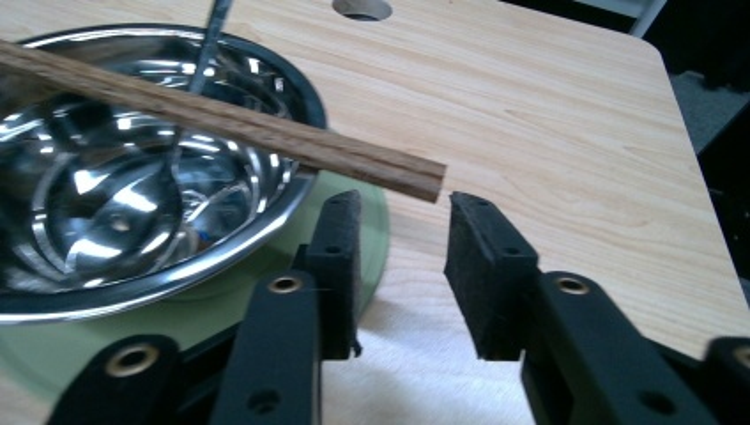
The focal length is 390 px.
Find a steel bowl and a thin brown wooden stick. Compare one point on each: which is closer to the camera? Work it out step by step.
Steel bowl: at (121, 229), depth: about 14.5 cm
Thin brown wooden stick: at (409, 174), depth: about 11.5 cm
Compare the depths: 11.5 < 14.5
Answer: thin brown wooden stick
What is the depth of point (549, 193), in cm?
20.7
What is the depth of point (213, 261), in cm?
10.0
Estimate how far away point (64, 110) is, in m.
0.155
